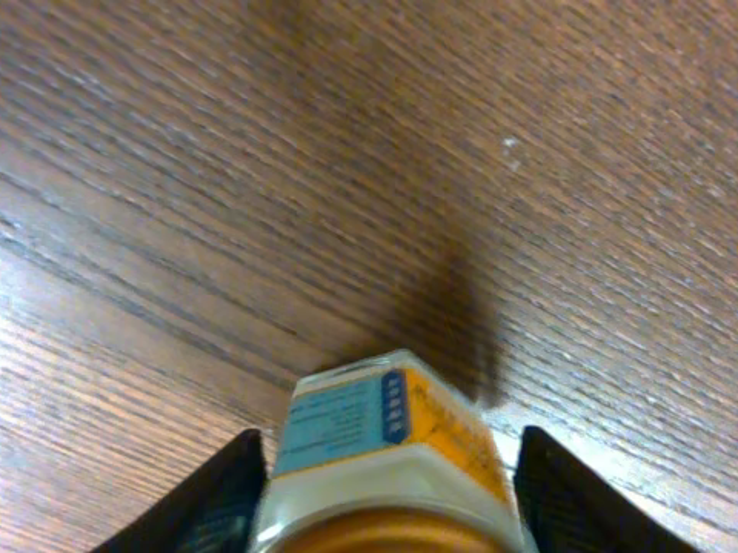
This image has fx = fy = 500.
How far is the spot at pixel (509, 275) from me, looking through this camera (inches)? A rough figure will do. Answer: 4 in.
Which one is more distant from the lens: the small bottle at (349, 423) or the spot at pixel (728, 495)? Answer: The spot at pixel (728, 495).
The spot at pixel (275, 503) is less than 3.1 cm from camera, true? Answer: No.
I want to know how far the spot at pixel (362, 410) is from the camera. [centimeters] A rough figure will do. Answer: 8 cm.
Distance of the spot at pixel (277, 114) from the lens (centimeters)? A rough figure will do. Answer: 9 cm.
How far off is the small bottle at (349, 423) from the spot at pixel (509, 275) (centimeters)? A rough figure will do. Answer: 4 cm.
